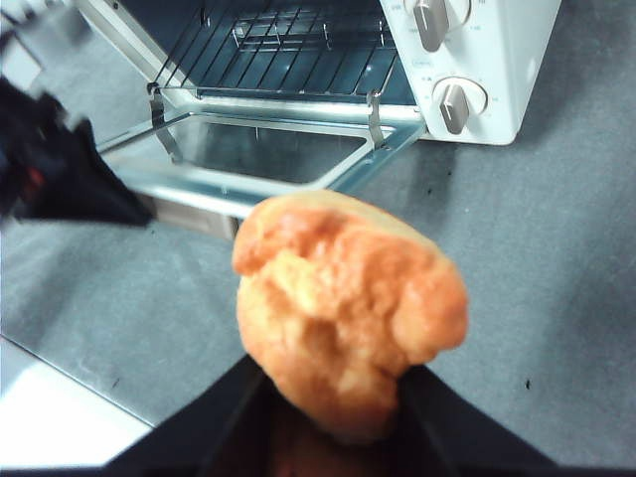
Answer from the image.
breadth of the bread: 0.046 m
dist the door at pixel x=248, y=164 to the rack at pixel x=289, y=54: 0.133 m
